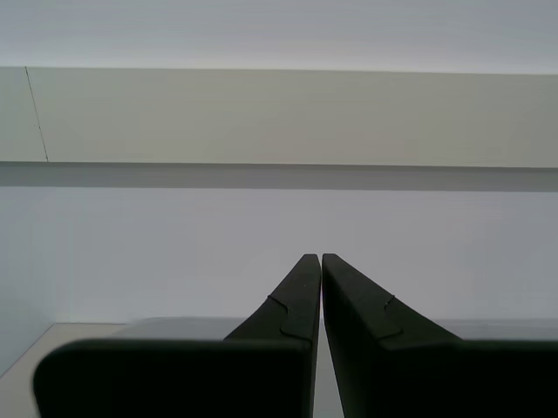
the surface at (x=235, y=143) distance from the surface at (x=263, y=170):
7.9 centimeters
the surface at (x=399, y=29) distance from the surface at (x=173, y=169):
35.4 centimeters
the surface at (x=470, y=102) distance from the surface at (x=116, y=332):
63.3 centimeters
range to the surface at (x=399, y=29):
41.8 centimeters
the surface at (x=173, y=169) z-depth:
50.0 centimeters
